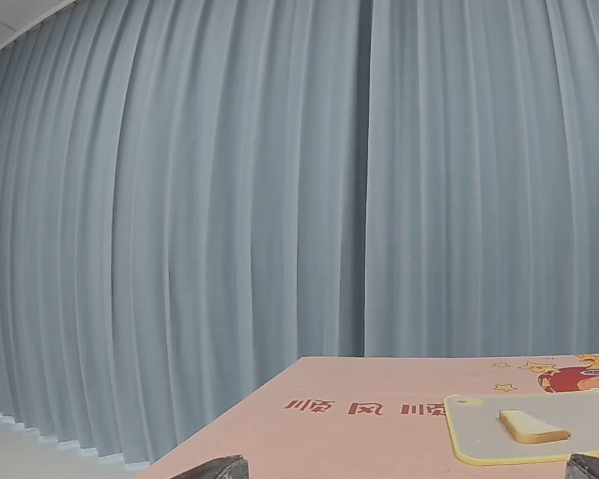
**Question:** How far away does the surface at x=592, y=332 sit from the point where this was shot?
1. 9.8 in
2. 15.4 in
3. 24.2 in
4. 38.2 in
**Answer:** 4. 38.2 in

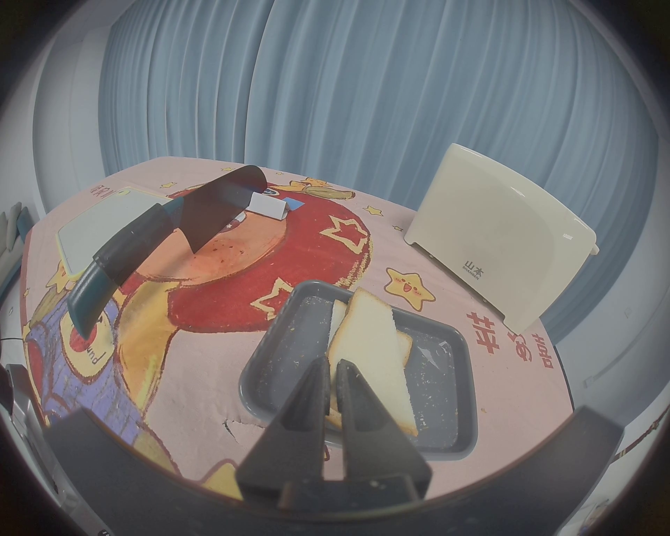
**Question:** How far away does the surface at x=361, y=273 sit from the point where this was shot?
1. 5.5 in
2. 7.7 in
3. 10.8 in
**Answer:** 2. 7.7 in

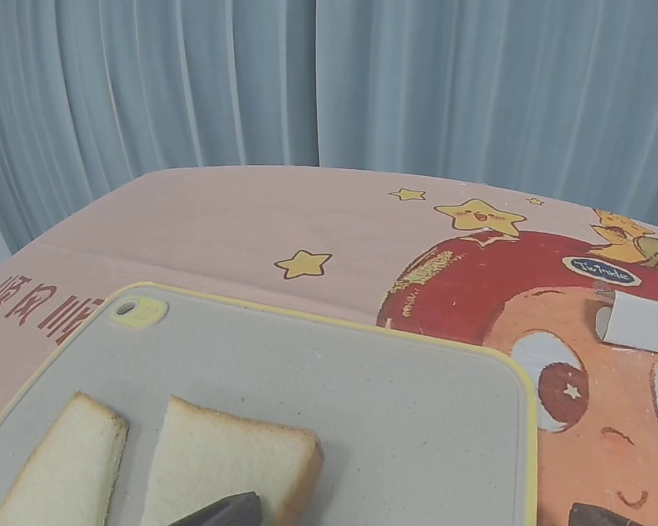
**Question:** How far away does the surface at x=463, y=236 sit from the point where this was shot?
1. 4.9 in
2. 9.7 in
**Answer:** 2. 9.7 in

